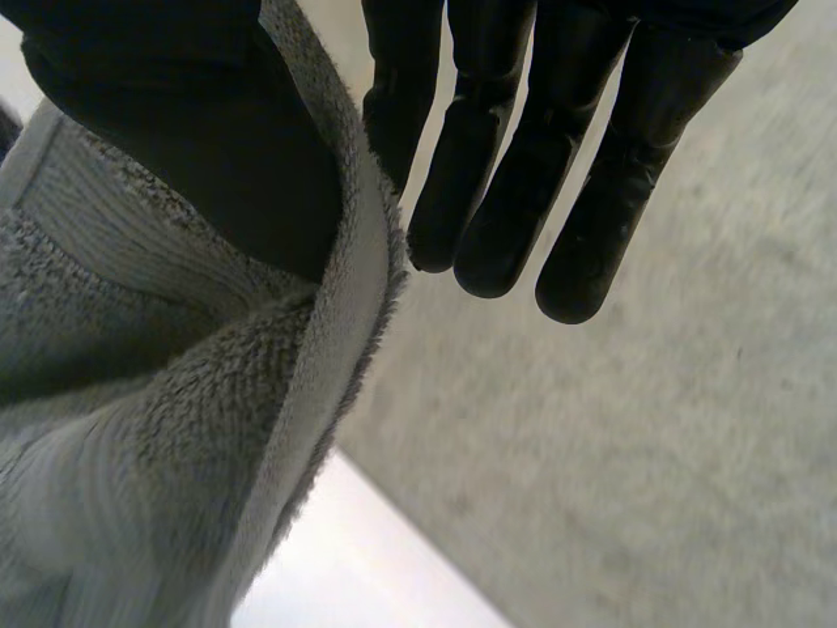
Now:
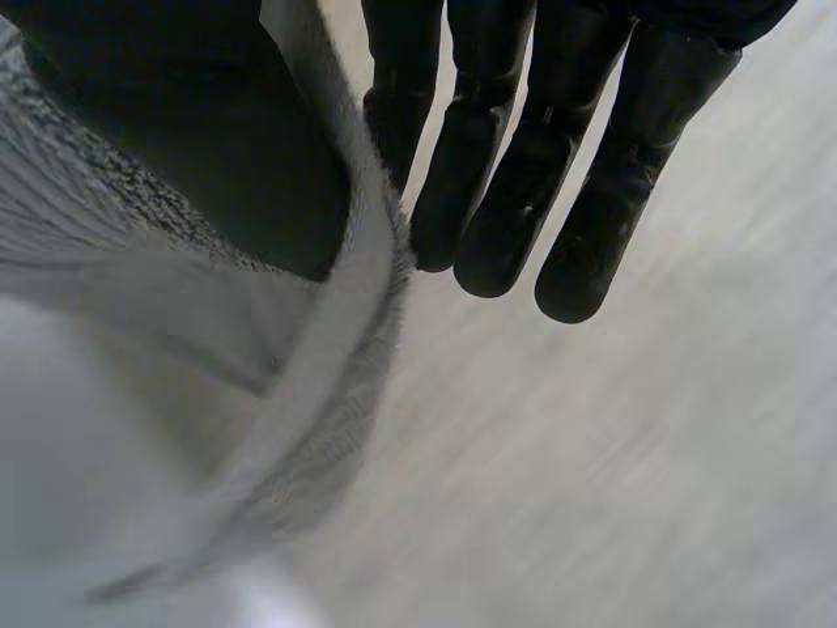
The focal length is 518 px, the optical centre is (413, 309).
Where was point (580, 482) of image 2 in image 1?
[679, 390]
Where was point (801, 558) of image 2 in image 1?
out of view
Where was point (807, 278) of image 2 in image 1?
out of view
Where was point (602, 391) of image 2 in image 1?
[700, 315]
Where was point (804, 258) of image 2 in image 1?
out of view
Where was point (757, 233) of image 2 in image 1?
out of view
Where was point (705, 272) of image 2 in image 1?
[805, 201]
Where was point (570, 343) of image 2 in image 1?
[671, 274]
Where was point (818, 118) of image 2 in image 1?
out of view
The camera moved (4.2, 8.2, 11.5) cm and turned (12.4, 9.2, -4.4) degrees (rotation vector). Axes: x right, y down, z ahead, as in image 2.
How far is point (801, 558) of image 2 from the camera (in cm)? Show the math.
Same point in image 1: out of view, so can't triangulate
Depth by eye ≈ 46.1 cm
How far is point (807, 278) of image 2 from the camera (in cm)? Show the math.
Same point in image 1: out of view, so can't triangulate
Depth by eye ≈ 52.9 cm
